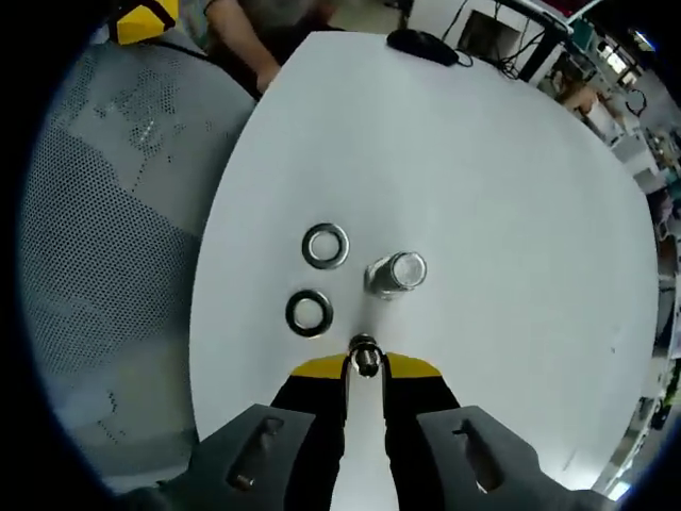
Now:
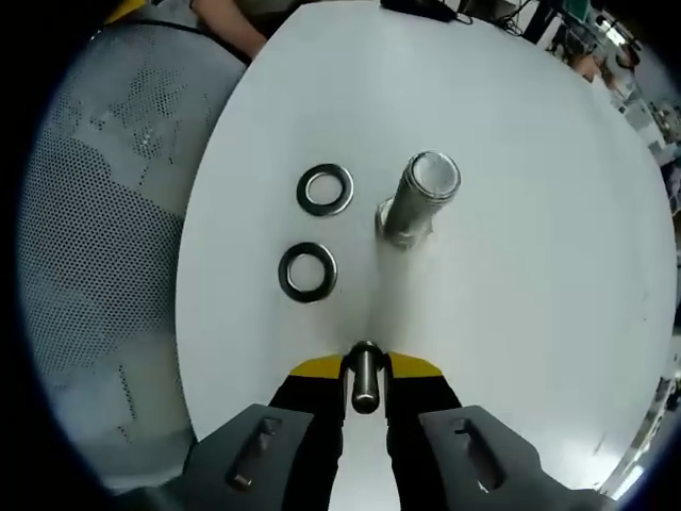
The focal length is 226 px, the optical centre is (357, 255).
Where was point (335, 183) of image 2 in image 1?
[334, 242]
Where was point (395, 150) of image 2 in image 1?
[385, 214]
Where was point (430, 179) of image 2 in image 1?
[403, 275]
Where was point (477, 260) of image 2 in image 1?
[444, 309]
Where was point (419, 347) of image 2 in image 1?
hidden
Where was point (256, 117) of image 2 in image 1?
[266, 165]
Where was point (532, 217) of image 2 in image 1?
[499, 271]
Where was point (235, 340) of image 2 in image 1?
[246, 361]
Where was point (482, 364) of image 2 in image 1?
hidden
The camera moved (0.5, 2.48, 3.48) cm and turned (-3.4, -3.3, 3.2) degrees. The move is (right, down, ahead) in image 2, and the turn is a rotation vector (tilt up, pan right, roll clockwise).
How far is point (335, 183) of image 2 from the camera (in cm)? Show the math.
In image 1: (334, 242)
Lens distortion: small
Without the rotation = (334, 242) rotated by (3.4, 3.3, -3.2) degrees = (346, 230)
Disparity in y = 230 - 183 = 47 px
Pixels from centre = 230 - 255 = -25 px
Depth = (focal length * move down - pixels from centre * move ahead) / disparity = (226 * 2.48 - (-25) * 3.48) / 47 = (560.48 - (-87)) / 47 = 647.48 / 47 = 13.8 cm
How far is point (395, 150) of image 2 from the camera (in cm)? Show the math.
In image 1: (385, 214)
Lens distortion: too large to triangulate
Depth: about 13.6 cm
